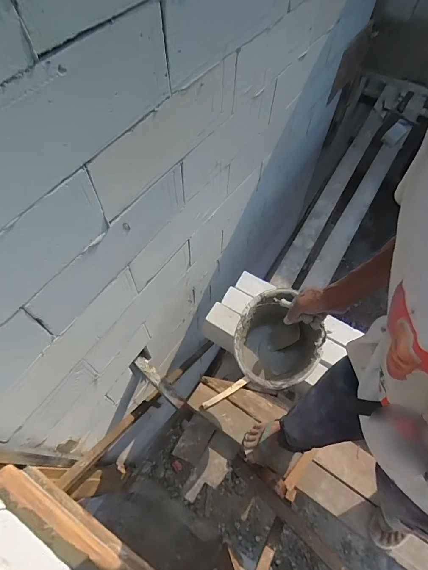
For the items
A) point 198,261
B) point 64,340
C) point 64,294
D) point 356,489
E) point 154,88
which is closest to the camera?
point 154,88

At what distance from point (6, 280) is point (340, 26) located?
6.126 ft

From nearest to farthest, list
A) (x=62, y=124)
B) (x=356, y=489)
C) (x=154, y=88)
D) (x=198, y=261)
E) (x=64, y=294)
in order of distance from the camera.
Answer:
1. (x=62, y=124)
2. (x=154, y=88)
3. (x=64, y=294)
4. (x=356, y=489)
5. (x=198, y=261)

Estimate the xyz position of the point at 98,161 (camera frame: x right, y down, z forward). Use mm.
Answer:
(-255, -271, 723)

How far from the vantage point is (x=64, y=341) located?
98.8cm

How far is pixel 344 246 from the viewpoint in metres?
1.970

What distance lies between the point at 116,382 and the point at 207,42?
135.0cm

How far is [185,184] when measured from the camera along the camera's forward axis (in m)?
1.108

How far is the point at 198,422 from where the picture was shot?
4.598 ft

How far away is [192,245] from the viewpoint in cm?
143.7

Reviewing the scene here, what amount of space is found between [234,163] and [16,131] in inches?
36.24

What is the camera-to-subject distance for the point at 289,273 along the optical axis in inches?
70.65

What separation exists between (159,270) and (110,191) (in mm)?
502

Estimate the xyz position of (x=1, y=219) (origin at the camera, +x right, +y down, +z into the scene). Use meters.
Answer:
(-0.388, -0.121, 0.603)

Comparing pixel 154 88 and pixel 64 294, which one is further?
pixel 64 294

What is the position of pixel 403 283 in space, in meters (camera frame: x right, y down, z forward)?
(0.181, -0.002, 0.315)

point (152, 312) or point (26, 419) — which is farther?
point (152, 312)

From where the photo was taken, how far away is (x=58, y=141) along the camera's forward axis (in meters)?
0.639

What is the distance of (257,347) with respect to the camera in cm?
111.4

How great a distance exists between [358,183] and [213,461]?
192.8cm

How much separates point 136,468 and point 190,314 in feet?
4.730

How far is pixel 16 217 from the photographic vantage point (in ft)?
2.044

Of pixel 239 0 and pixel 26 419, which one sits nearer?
pixel 239 0
